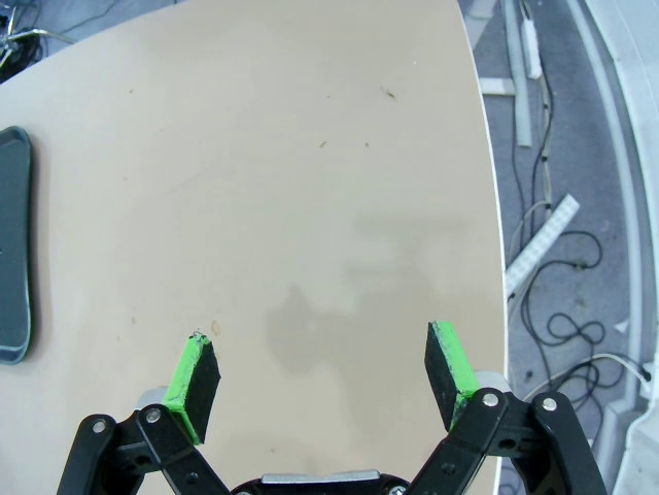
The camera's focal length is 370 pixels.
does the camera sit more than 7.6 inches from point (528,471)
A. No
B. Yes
A.

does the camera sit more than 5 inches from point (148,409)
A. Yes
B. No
B.

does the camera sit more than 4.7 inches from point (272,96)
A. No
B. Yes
B.

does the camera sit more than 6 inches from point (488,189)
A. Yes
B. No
A.

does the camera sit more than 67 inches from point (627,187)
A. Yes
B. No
B.

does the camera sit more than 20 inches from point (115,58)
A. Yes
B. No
B.

